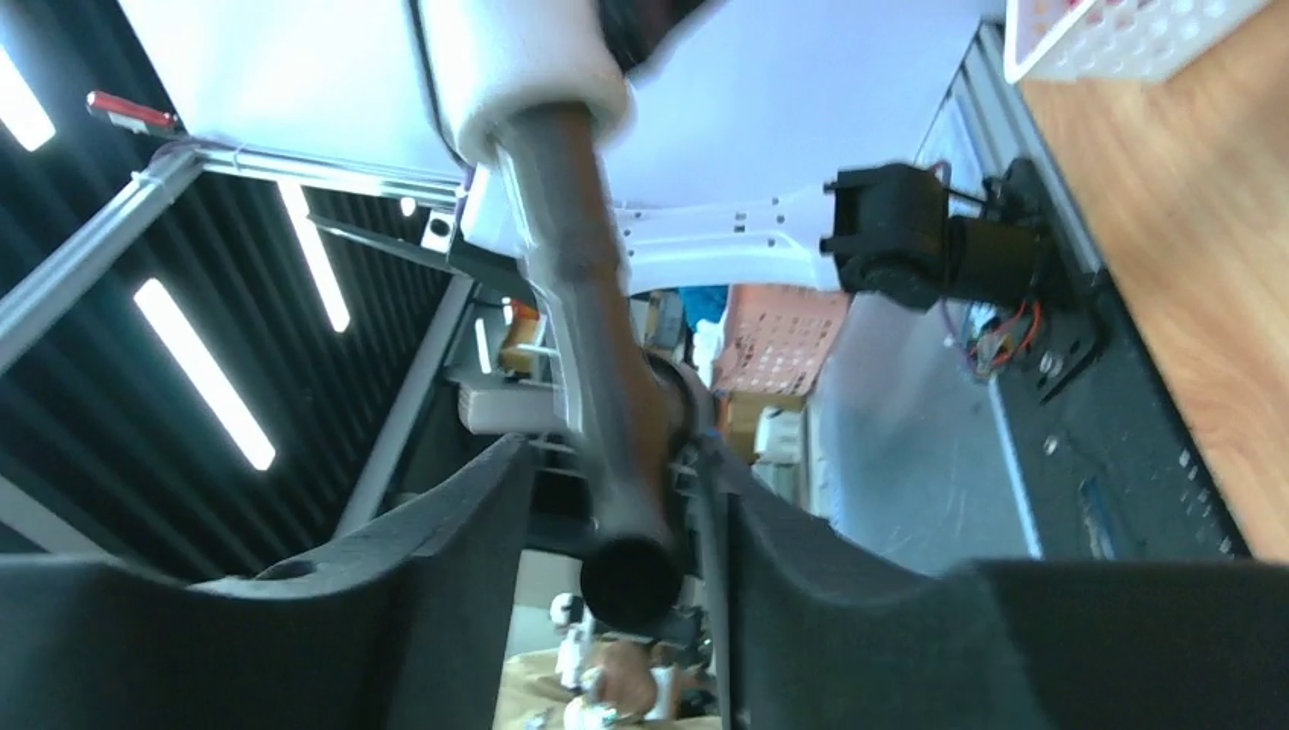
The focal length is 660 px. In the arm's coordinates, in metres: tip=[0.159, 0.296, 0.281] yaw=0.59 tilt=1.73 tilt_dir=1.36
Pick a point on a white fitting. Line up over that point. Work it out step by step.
White fitting: at (523, 69)
Where the gripper would land: right of the picture
Offset right in the picture ≈ 0.068 m (measured in the arm's xy plane; from this camera angle, the point appears left of the landing spot)
Offset up in the picture ≈ -0.030 m
Picture right, in the arm's axes = (cos(yaw), sin(yaw)) = (cos(0.59), sin(0.59)) = (0.831, 0.556)
Picture up, in the arm's axes = (-sin(yaw), cos(yaw)) = (-0.556, 0.831)
Move = offset right * picture right + offset up * picture up = 0.068 * (0.831, 0.556) + (-0.030) * (-0.556, 0.831) = (0.073, 0.013) m
New position = tip + move = (0.159, 0.296) + (0.073, 0.013) = (0.232, 0.309) m
Distance to move = sqrt(0.073^2 + 0.013^2) = 0.074 m
Already lined up (within 0.02 m)? 0.074 >= 0.02, so no
